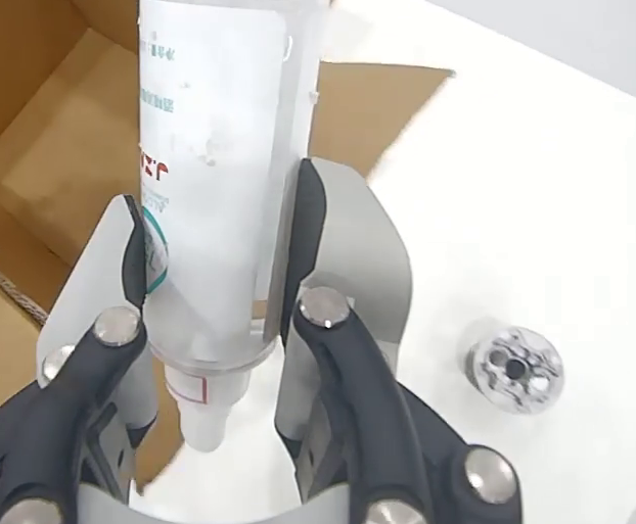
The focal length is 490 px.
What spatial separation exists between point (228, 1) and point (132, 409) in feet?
0.241

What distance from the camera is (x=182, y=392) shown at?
0.436ft

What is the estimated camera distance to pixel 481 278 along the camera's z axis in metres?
0.437

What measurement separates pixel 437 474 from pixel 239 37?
0.074 m

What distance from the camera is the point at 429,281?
0.440m

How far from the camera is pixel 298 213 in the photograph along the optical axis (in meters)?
0.109

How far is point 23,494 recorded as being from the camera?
63 mm

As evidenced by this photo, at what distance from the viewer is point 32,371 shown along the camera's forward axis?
0.280 m

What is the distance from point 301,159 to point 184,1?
0.041 meters

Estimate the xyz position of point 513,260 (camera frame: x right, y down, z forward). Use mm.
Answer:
(159, 0, 437)

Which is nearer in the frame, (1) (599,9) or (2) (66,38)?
(2) (66,38)

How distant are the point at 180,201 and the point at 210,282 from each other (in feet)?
0.063

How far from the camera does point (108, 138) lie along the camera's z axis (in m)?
0.466

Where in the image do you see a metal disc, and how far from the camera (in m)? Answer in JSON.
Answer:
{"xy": [516, 366], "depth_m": 0.375}

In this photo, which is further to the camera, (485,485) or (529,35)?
(529,35)

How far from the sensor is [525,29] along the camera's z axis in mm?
1152

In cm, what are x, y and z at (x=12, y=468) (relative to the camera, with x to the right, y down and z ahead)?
(-4.0, 2.8, 6.5)

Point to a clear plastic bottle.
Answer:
[215,170]

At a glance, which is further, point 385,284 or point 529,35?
point 529,35
